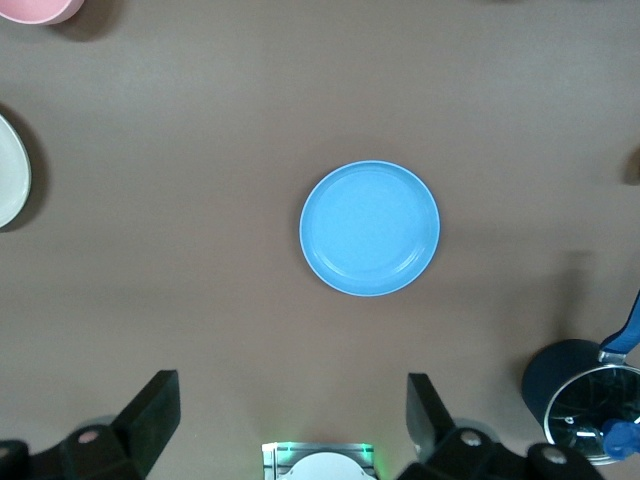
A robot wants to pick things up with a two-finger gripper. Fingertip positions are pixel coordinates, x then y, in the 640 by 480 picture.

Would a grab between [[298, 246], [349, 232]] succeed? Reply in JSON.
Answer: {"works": true}

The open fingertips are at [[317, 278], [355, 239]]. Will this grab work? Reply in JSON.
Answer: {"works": true}

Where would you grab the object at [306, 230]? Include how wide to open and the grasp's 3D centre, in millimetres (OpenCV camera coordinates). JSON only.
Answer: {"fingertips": [[297, 248], [351, 233]], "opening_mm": 84, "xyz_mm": [3, -1, 578]}

